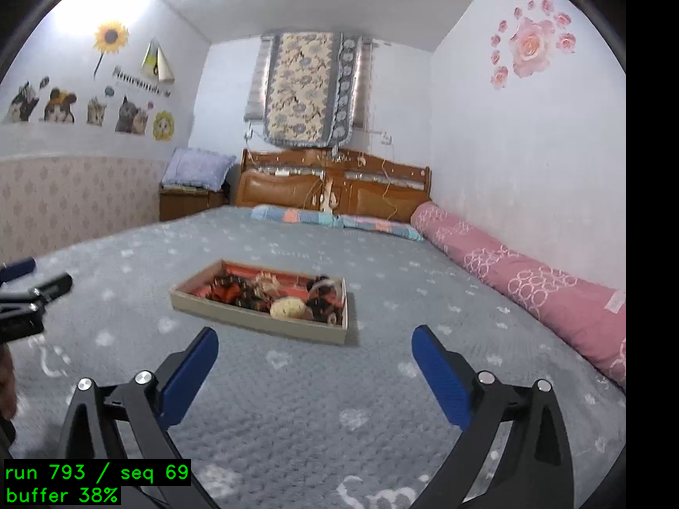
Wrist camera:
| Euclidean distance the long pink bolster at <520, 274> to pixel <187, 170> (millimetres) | 2444 |
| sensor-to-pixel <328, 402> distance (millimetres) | 253 |
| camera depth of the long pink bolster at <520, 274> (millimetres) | 608 |
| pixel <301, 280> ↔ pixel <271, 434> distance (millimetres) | 432 |
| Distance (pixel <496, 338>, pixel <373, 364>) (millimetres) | 310 |
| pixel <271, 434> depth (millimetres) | 194 |
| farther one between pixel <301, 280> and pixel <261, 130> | pixel <261, 130> |
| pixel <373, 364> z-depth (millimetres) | 333 |
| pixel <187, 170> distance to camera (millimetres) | 1903 |
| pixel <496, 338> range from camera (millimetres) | 391 |
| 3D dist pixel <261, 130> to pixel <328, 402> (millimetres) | 2397 |
